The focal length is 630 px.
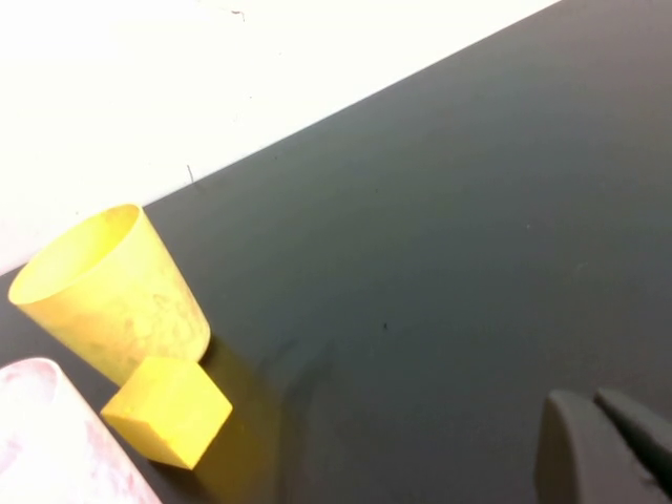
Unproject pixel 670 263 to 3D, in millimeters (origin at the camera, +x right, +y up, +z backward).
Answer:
(129, -1, -242)

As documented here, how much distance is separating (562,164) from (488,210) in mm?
44

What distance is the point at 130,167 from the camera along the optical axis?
523 mm

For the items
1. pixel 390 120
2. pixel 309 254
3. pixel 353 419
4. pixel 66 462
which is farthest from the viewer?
pixel 390 120

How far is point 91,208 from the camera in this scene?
1.763 feet

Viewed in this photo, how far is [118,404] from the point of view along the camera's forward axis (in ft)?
0.873

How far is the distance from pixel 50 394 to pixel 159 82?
320mm

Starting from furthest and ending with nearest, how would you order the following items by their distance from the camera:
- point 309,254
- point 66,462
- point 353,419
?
point 309,254, point 353,419, point 66,462

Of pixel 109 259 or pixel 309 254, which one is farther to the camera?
pixel 309 254

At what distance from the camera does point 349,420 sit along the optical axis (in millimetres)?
250

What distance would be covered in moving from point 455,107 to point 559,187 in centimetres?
13.3

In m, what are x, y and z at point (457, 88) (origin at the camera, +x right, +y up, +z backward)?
(0.089, 0.117, -0.438)

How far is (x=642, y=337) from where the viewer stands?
8.74 inches

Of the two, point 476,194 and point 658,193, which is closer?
point 658,193

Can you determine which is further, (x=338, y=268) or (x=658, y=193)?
(x=338, y=268)

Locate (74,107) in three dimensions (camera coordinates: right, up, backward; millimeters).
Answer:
(-194, 116, -489)

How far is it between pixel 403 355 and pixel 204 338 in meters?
0.114

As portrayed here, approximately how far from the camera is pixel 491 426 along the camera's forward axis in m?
0.220

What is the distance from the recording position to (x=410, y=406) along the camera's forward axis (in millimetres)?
242

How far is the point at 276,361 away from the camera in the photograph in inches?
11.64

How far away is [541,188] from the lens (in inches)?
12.24

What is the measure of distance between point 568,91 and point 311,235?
171 mm

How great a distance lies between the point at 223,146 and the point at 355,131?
4.93 inches
